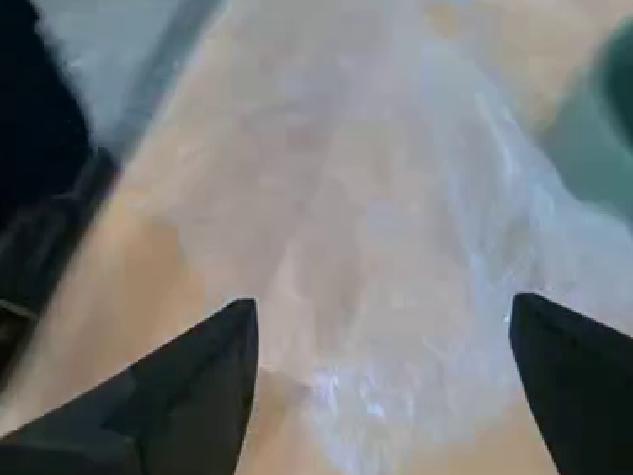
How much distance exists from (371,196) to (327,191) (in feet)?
0.078

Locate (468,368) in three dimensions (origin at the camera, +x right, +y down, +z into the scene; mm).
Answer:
(76, 64, 268)

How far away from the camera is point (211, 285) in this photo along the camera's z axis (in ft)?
0.901

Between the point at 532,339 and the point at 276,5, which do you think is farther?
the point at 276,5

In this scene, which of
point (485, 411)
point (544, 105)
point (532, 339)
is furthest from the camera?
point (544, 105)

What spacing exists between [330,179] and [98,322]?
0.448 feet

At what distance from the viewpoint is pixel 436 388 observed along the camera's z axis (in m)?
0.264

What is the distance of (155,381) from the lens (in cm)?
7.1

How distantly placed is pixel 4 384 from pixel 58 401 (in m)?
0.024

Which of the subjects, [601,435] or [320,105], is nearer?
[601,435]

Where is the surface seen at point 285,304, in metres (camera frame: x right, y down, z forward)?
(-0.015, 0.033, 0.274)

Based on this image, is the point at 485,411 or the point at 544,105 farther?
the point at 544,105

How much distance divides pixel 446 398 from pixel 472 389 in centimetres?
1.4

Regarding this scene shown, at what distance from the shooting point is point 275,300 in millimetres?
274

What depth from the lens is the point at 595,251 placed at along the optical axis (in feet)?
0.957

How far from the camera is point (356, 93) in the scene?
1.041 ft

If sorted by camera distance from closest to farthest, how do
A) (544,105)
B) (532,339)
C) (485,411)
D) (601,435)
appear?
(601,435)
(532,339)
(485,411)
(544,105)

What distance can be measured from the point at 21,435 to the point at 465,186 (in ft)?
0.894

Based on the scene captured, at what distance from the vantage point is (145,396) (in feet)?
0.218

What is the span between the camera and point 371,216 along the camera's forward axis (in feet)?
0.958

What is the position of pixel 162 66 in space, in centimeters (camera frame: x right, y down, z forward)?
(-8.8, -9.8, 31.6)

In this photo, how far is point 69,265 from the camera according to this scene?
0.900 ft

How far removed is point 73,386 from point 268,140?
15.6 centimetres
